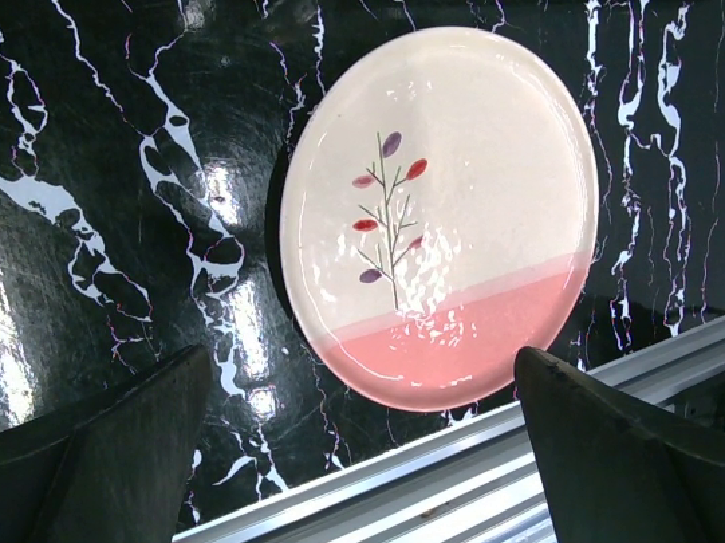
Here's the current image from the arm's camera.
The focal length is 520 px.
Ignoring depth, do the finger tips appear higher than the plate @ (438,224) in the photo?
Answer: No.
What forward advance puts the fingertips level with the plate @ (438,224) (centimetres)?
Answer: Only counting the approach direction, the plate @ (438,224) is forward of the fingertip plane by 13.3 centimetres.
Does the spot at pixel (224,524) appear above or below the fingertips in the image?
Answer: The spot at pixel (224,524) appears below the fingertips in the image.
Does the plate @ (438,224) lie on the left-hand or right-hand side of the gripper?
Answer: To line up with the plate @ (438,224), the gripper must shift right.
